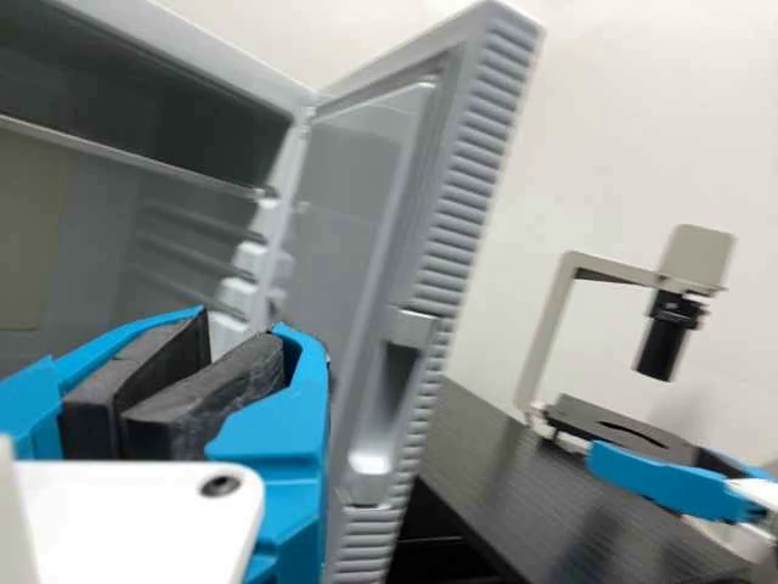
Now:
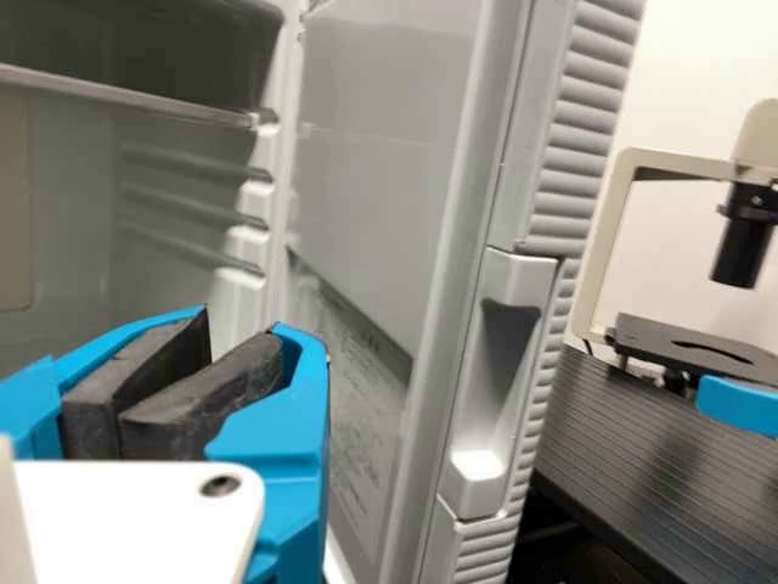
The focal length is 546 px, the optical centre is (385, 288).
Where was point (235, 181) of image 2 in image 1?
[235, 241]
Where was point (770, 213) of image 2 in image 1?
[681, 316]
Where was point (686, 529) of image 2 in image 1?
[554, 560]
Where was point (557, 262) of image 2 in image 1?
[435, 318]
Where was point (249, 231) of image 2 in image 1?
[240, 283]
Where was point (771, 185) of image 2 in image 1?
[683, 294]
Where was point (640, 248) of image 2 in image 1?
[594, 340]
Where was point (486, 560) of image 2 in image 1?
[372, 537]
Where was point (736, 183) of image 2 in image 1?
[657, 289]
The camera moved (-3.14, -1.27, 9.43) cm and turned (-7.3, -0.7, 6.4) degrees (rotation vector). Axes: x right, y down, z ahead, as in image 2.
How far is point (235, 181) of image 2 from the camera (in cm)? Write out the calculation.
Same point in image 1: (235, 241)
Lens distortion: small
Without the rotation = (235, 241) rotated by (7.3, 0.7, -6.4) degrees = (231, 187)
Shift in y = 187 - 181 = 6 px, too small to triangulate
Estimated depth ≈ 53.3 cm
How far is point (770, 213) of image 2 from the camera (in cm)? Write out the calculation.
Same point in image 1: (681, 316)
Lens distortion: small
Without the rotation = (681, 316) rotated by (7.3, 0.7, -6.4) degrees = (689, 212)
Shift in x = 689 - 770 = -81 px
Pixels from centre = 689 - 385 = 304 px
Depth = (focal length × move right - pixels from centre × move ahead) / shift = (546 × (-3.14) - 304 × 9.43) / (-81) = (-1714.44 - 2866.72) / (-81) = -4581.16 / (-81) = 56.6 cm
